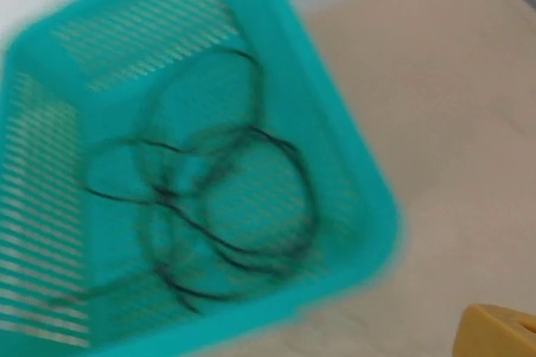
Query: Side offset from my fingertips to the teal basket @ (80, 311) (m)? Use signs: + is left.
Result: 0.107
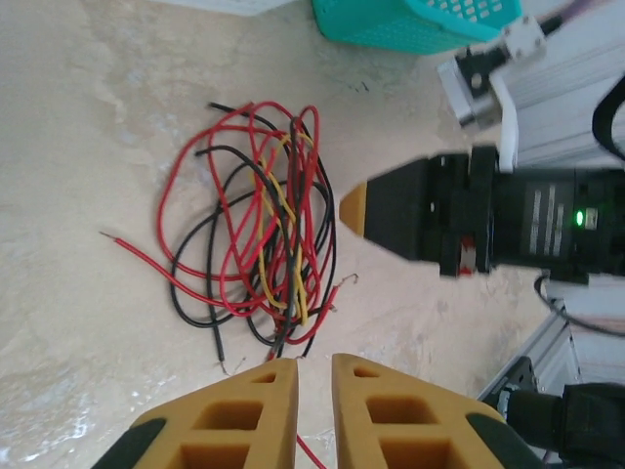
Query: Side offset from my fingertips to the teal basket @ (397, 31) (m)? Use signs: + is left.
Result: -0.077
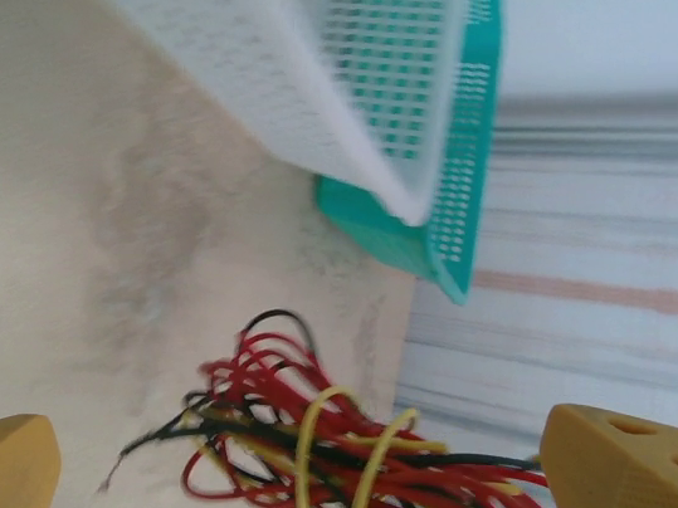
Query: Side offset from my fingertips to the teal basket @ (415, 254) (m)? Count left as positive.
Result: -0.093
